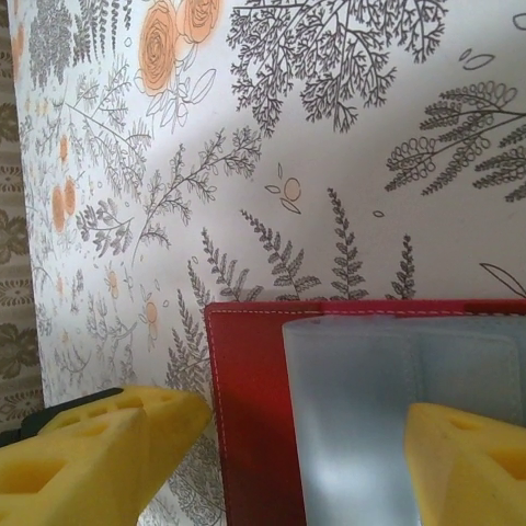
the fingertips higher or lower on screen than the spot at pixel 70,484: higher
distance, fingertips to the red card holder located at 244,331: 54 millimeters
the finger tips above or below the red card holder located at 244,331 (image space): below
